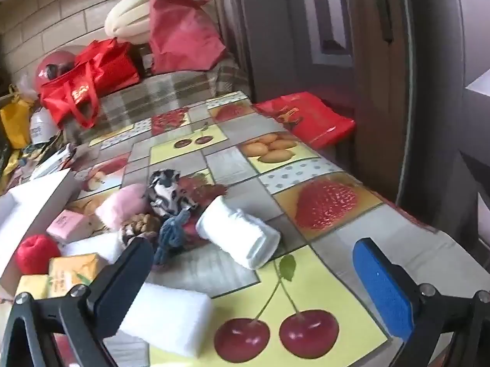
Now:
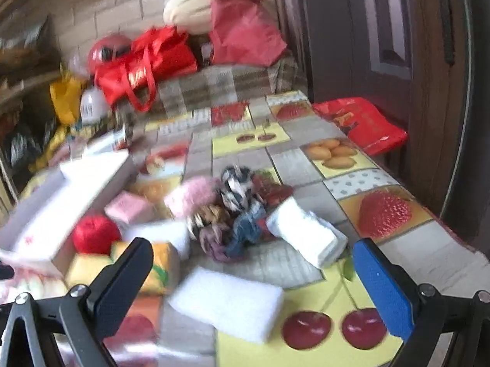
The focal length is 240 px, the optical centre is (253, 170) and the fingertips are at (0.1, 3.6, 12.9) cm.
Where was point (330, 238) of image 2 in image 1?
[258, 235]
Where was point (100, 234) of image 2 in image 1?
[38, 252]
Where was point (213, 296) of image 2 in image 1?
[142, 308]
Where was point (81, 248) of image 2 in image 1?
[23, 268]
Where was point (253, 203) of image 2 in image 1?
[183, 206]
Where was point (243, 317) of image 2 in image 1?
[171, 328]
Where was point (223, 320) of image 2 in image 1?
[153, 333]
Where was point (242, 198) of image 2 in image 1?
[169, 202]
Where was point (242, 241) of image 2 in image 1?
[166, 247]
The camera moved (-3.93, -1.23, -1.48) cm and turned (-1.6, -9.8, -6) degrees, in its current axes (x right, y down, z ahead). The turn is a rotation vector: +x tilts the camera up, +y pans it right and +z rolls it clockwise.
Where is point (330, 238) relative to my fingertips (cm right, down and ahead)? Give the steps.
Same point in image 1: (258, 235)
Lens distortion: too large to triangulate
Estimated depth ≈ 20.1 cm
Right of the camera ≈ 6.9 cm
Down from the camera ≈ 6.1 cm
Offset = (right, down, depth) - fingertips = (6.9, 6.1, 20.1) - (0.1, 3.6, 12.9) = (6.8, 2.5, 7.2) cm
Between the fingers? no
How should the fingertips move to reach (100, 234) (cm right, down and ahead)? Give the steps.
Same point in image 1: (38, 252)
Lens distortion: too large to triangulate
Estimated depth ≈ 23.5 cm
Right of the camera ≈ -18.3 cm
Down from the camera ≈ 7.6 cm
Offset = (right, down, depth) - fingertips = (-18.3, 7.6, 23.5) - (0.1, 3.6, 12.9) = (-18.4, 4.0, 10.6) cm
Between the fingers? no
